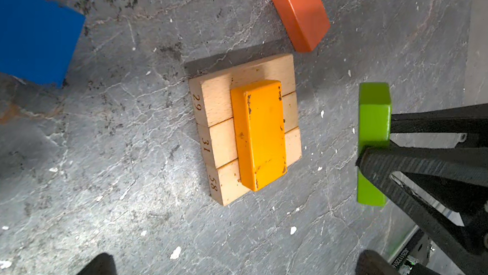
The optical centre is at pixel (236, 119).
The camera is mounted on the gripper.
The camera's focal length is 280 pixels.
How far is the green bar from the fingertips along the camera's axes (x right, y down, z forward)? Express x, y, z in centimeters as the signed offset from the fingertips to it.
(6.9, -5.1, 4.7)
